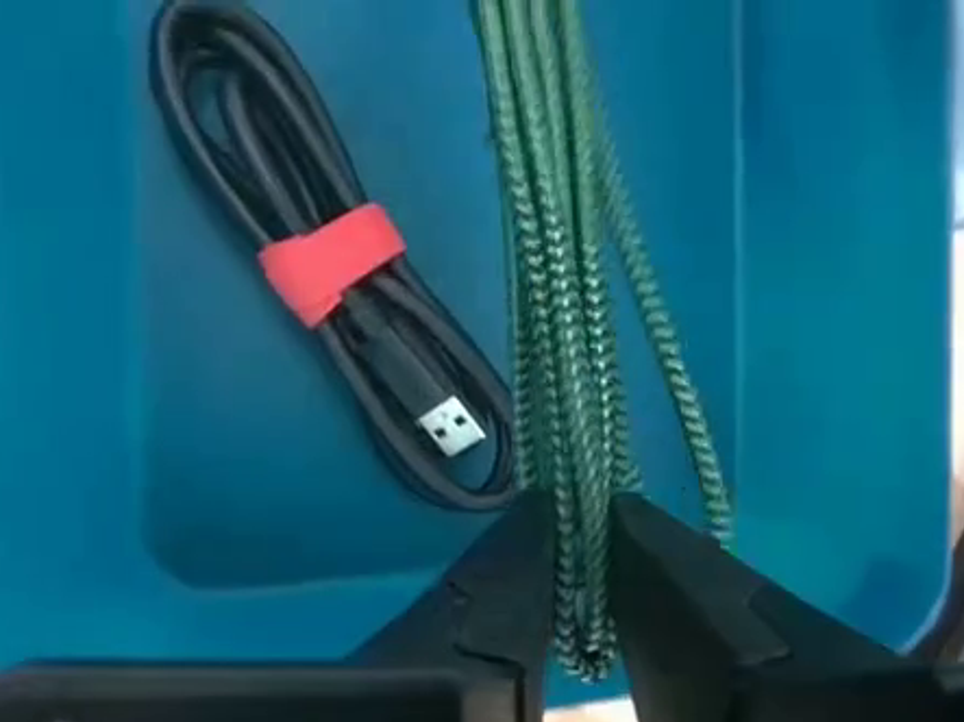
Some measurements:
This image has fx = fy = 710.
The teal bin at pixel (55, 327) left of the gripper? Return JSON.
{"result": true}
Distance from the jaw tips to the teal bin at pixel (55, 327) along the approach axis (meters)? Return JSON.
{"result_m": 0.026}
